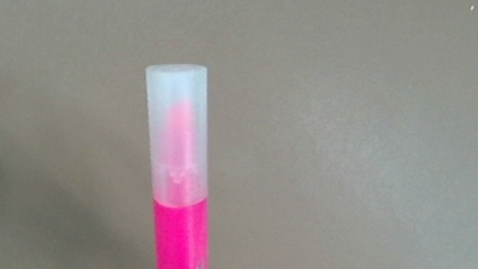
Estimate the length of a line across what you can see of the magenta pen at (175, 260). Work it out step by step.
Actual span ≈ 1.5 cm
Edges: (157, 261), (207, 260)
Apparent span = √((207 - 157)² + (261 - 260)²) = 50 px
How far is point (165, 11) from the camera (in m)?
0.29
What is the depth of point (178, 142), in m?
0.12
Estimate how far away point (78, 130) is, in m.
0.30
